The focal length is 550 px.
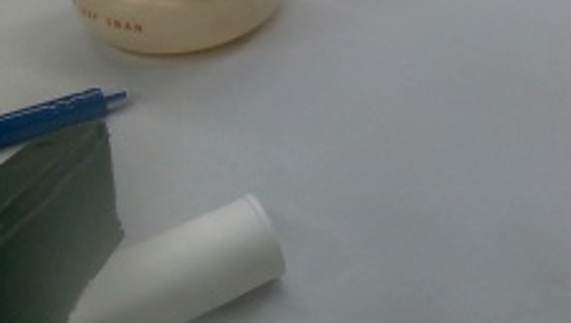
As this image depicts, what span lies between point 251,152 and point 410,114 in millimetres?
63

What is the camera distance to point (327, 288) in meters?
0.159

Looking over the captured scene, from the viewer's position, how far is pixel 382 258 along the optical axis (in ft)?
0.540

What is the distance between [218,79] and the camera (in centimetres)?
23.7

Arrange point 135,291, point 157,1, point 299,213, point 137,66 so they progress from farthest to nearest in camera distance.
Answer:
point 137,66, point 157,1, point 299,213, point 135,291

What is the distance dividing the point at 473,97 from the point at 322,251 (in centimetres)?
9.6

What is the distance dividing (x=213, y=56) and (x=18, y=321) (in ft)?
0.642

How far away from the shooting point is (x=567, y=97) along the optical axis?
21.2 centimetres

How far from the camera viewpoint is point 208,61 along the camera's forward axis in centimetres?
24.7

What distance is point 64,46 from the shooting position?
0.265m

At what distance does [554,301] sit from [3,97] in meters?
0.223

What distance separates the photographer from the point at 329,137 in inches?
8.07

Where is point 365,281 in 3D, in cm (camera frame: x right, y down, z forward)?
(2.3, 3.4, 16.0)

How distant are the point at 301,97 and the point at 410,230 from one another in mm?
78

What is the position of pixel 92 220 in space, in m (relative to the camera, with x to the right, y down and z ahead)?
(-0.028, 0.008, 0.082)

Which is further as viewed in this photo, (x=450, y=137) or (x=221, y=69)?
(x=221, y=69)

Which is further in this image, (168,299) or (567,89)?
(567,89)

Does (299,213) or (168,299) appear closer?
(168,299)

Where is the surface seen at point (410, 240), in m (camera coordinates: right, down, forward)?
(0.038, 0.024, 0.169)

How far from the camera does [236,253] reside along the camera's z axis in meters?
0.146

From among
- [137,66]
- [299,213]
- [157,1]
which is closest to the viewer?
[299,213]

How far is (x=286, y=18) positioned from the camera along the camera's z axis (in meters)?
0.270

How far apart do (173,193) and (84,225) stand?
111mm
